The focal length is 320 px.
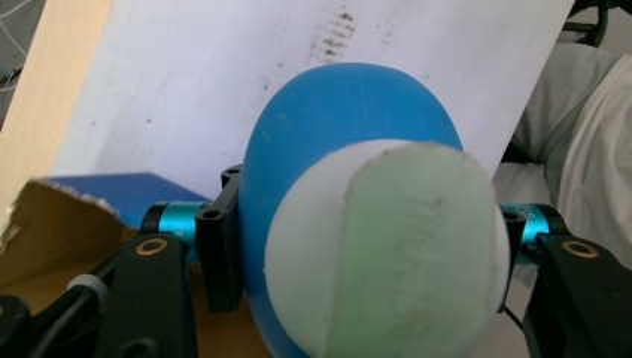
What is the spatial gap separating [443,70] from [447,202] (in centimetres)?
36.9

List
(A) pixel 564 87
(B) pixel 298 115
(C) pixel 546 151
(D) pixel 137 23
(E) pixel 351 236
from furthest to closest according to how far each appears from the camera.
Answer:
(C) pixel 546 151, (A) pixel 564 87, (D) pixel 137 23, (B) pixel 298 115, (E) pixel 351 236

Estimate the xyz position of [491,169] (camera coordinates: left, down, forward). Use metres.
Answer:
(-0.210, -0.012, 0.387)

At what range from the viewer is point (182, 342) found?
0.05m

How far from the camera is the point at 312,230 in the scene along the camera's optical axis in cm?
6.2

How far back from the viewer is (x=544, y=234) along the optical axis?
0.277 feet

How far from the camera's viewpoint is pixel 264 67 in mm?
385

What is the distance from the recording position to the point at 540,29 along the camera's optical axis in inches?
14.77

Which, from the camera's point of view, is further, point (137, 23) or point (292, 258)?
point (137, 23)

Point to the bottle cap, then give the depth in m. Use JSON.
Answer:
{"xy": [388, 252], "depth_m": 0.059}

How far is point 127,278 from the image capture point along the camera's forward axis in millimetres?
63

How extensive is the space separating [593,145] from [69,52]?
0.72m

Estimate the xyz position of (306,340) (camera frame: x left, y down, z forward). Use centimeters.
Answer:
(0.2, 3.2, 6.3)

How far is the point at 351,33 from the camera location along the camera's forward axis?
1.247 ft

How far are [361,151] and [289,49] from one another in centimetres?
35.4

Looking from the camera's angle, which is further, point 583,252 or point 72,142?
point 72,142

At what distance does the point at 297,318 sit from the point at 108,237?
1.282 feet

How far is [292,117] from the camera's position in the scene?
8.1 cm
